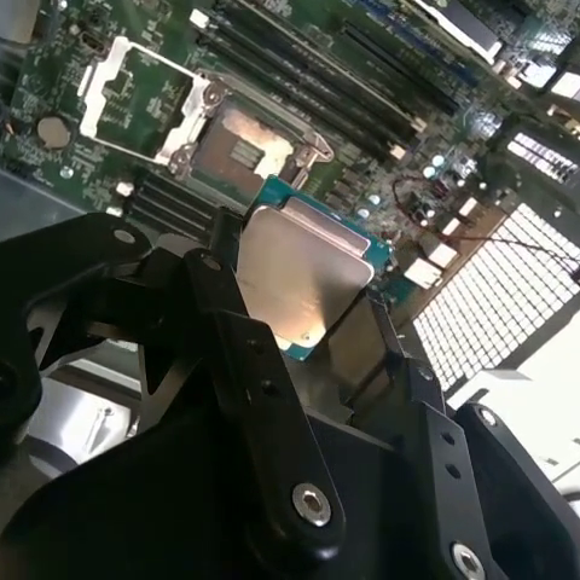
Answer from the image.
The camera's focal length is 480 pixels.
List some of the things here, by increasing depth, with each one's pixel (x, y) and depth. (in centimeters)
black RAM slot: [247, 22], 27.8 cm
metal CPU socket bracket: [206, 94], 29.5 cm
black RAM slot: [436, 97], 30.2 cm

